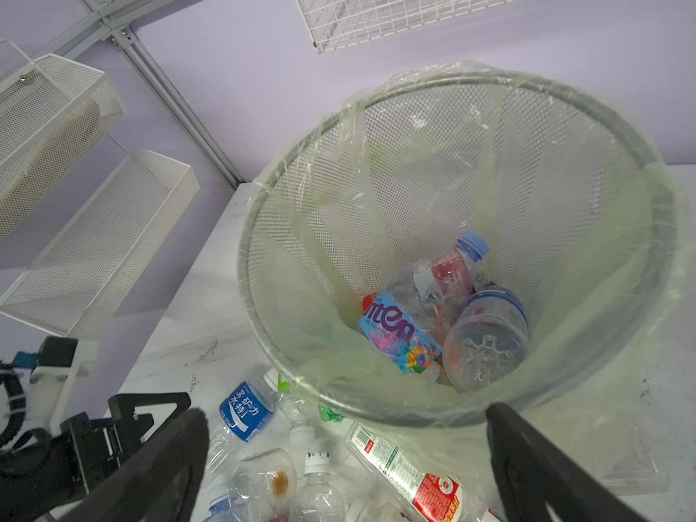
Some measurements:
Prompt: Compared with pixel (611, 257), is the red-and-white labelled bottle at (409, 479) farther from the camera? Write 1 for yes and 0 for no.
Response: 1

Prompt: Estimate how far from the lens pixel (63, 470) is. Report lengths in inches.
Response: 10.0 inches

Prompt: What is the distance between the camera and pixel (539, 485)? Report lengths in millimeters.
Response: 72 millimeters

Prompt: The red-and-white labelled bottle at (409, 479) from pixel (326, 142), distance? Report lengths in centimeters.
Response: 32.2 centimeters

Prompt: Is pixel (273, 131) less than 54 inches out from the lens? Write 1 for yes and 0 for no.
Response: 1

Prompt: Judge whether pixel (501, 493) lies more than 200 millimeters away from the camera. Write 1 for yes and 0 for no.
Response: 0

